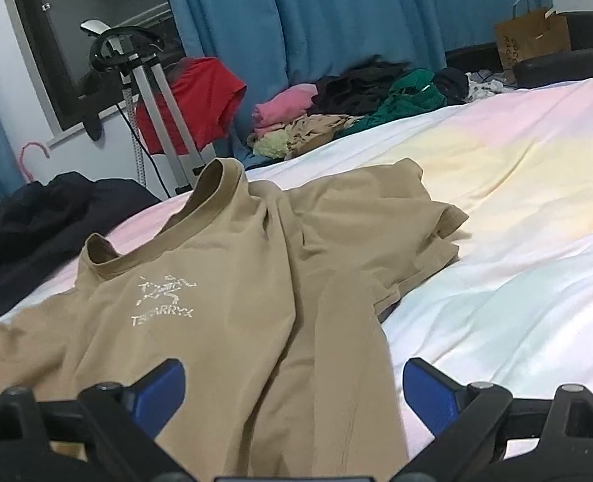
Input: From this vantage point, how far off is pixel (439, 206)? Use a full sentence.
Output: From where the picture was taken, pixel (439, 206) is about 0.363 metres away.
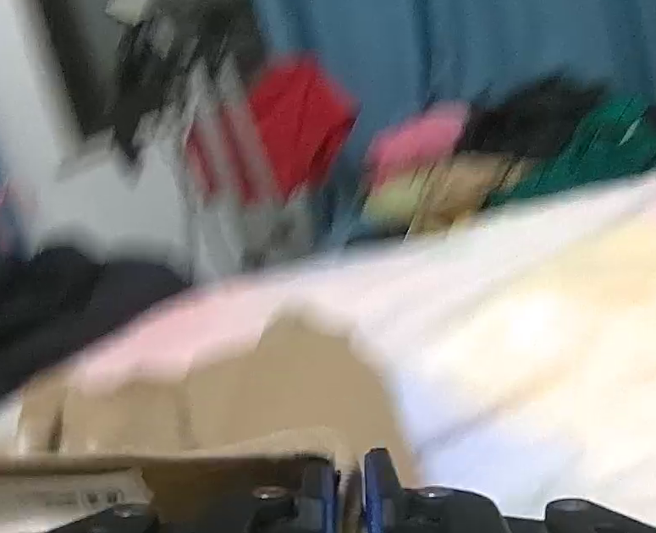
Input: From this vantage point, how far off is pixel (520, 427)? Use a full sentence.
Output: From where the picture was taken, pixel (520, 427) is about 0.357 metres away.
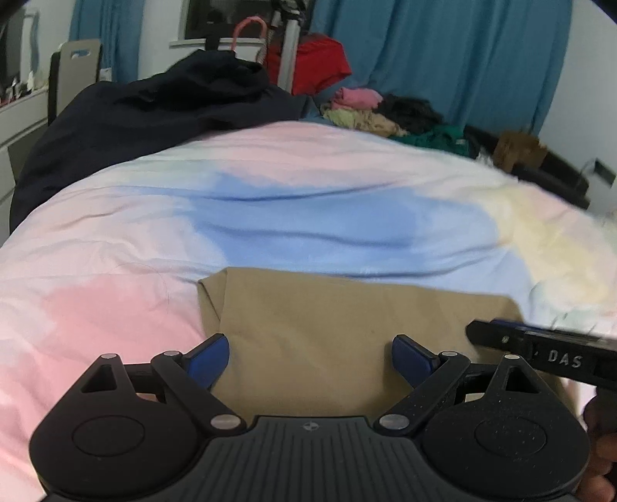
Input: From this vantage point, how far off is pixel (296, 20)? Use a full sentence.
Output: From where the picture was taken, pixel (296, 20) is about 0.702 metres away.
